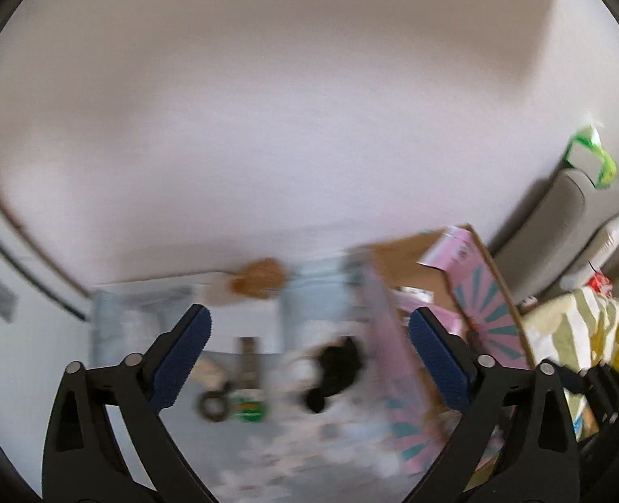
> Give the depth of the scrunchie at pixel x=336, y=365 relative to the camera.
The distance from the camera to the scrunchie at pixel x=336, y=365 is 12.0 inches.
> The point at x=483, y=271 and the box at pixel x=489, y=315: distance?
A string stretched from the point at x=483, y=271 to the box at pixel x=489, y=315 would measure 2.5 inches.
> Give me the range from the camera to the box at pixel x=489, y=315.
In this image, the depth of the box at pixel x=489, y=315 is roughly 10.8 inches.
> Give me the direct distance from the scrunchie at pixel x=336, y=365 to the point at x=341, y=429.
The distance from the scrunchie at pixel x=336, y=365 to the point at x=341, y=429 is 3.7 inches.
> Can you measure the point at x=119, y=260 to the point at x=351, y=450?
The direct distance between the point at x=119, y=260 and the point at x=351, y=450 works out to 15.1 inches.
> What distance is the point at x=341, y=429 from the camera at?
The camera is separated from the point at x=341, y=429 by 10.4 inches.
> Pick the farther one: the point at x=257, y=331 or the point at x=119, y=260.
Checking the point at x=257, y=331 against the point at x=119, y=260, the farther from the camera turns out to be the point at x=257, y=331.
